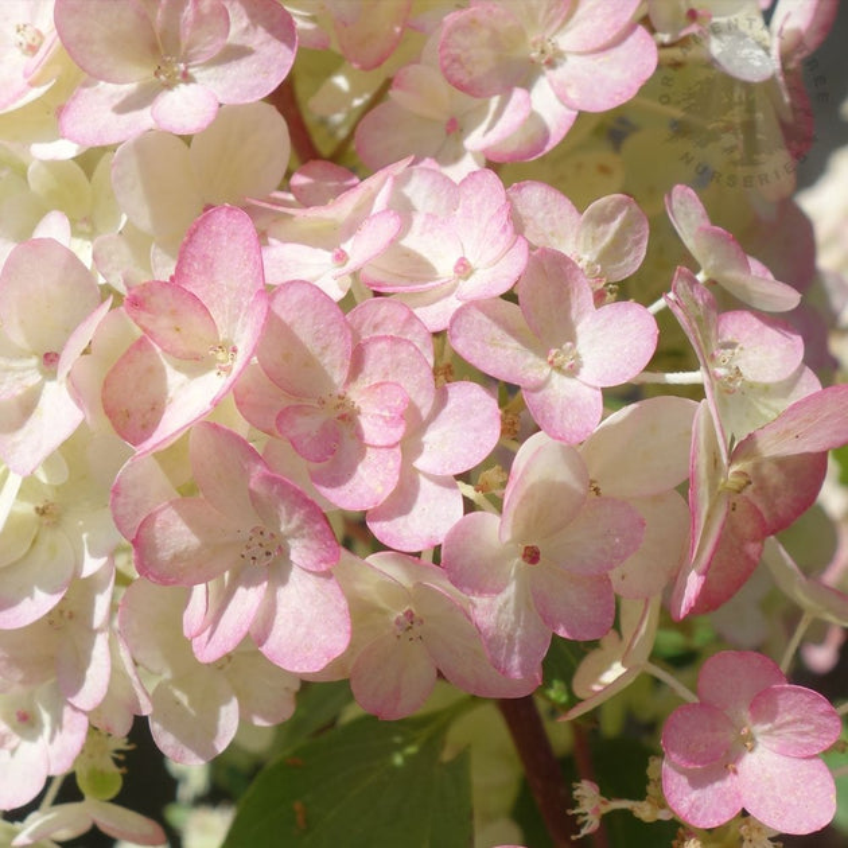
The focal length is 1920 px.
The pink flower petal located at 302,619 is roughly 1.3 centimetres across.
The z-distance from the camera to the pink flower petal located at 302,619 is 24.4 centimetres.
The true width of the pink-edged petal located at 224,268 is 1.1 centimetres.
The vector from the reddish stem located at 294,120 to the pink flower petal located at 302,619 has a length of 9.5 centimetres.
